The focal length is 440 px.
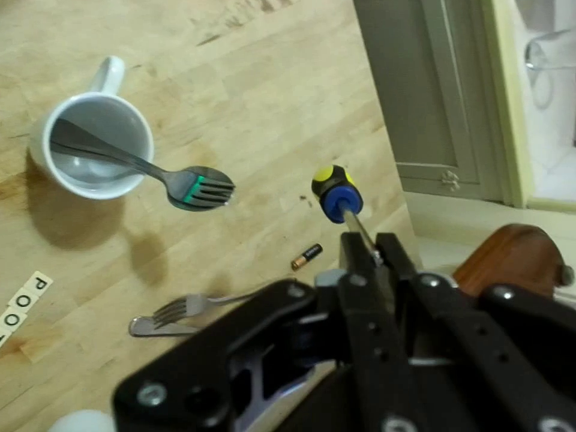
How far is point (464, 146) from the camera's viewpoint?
1066 millimetres

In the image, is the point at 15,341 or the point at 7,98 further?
the point at 15,341

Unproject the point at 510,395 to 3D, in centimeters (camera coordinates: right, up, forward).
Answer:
(3.8, -3.1, 7.6)

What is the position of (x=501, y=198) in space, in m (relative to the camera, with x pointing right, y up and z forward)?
(0.514, 0.043, 1.061)

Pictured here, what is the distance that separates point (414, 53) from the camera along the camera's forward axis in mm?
1026

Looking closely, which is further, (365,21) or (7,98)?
(365,21)

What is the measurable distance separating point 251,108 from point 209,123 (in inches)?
2.37

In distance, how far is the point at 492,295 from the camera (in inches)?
4.68

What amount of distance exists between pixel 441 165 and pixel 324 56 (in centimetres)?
66.7

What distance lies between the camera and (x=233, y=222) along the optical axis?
0.536 metres

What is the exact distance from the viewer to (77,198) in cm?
42.5

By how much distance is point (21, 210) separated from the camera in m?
0.397

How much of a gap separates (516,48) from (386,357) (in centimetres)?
101.8

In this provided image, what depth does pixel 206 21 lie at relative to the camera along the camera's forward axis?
479 millimetres

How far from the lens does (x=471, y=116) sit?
1004 millimetres

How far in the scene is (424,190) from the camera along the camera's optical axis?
4.071 ft

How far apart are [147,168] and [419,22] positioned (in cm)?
83.6

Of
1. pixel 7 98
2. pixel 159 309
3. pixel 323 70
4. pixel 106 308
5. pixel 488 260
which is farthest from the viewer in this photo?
pixel 488 260

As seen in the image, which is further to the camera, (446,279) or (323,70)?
(323,70)

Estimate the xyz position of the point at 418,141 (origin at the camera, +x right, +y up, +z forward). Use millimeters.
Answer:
(345, 196, 1166)

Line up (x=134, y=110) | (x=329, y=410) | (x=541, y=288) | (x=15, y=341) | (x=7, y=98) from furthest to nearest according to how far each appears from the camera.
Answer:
(x=541, y=288)
(x=15, y=341)
(x=7, y=98)
(x=134, y=110)
(x=329, y=410)

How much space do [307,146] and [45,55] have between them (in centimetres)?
31.7

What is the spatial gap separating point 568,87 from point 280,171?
91.2 centimetres
